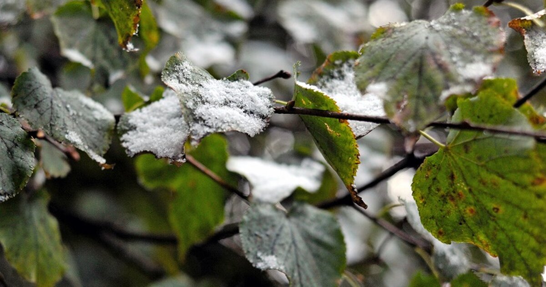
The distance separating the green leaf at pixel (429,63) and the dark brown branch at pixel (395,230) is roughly 13.7 cm.
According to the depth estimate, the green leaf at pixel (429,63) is 24.4 cm from the camera.
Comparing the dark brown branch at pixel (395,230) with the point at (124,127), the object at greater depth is the dark brown branch at pixel (395,230).
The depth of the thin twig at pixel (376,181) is 32.5 cm.
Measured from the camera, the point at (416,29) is 25.5 cm away.
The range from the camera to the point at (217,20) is 46.7 cm.
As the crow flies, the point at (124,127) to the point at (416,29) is 11.2 cm.
